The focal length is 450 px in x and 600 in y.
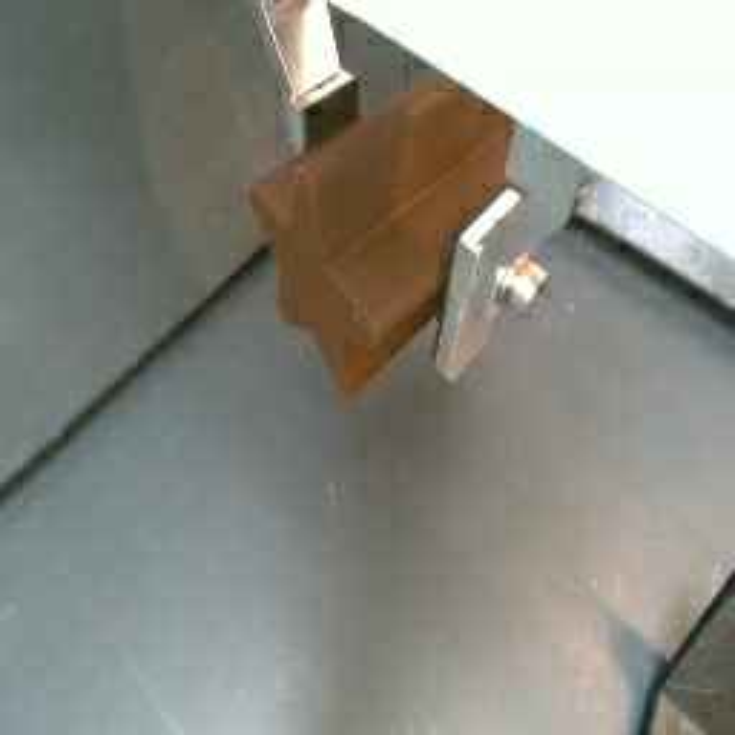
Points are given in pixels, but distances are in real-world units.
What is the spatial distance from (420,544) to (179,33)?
18.9cm

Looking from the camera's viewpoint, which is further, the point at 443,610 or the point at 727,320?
the point at 727,320

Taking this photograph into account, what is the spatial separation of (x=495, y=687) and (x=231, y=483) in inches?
4.26

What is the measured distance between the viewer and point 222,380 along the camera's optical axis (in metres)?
0.194

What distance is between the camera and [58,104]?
16.7cm

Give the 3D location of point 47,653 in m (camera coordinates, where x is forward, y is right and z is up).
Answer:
(0.145, -0.101, -0.069)

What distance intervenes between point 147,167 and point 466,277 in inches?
5.73

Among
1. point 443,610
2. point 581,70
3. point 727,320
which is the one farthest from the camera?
point 727,320

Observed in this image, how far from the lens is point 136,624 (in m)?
0.150

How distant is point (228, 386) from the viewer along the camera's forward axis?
19.3 cm

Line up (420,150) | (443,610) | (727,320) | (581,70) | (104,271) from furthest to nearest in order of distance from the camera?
(727,320), (104,271), (443,610), (420,150), (581,70)

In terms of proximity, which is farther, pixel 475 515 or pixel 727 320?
pixel 727 320

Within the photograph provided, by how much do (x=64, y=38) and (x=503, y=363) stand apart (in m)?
0.203

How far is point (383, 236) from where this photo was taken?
0.412 ft

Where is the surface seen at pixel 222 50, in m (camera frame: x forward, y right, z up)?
(0.204, -0.062, 0.110)

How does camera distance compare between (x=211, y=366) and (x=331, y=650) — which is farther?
(x=211, y=366)

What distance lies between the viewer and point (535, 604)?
0.523 feet

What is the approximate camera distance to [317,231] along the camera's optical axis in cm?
11.6

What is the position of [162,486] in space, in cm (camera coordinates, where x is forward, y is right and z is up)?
(17.2, -7.5, -3.3)

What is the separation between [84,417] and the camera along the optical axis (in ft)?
0.599

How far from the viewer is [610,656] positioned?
15.3 cm

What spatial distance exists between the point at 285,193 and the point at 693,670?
6.62 inches

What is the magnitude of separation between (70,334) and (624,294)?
25.5 cm
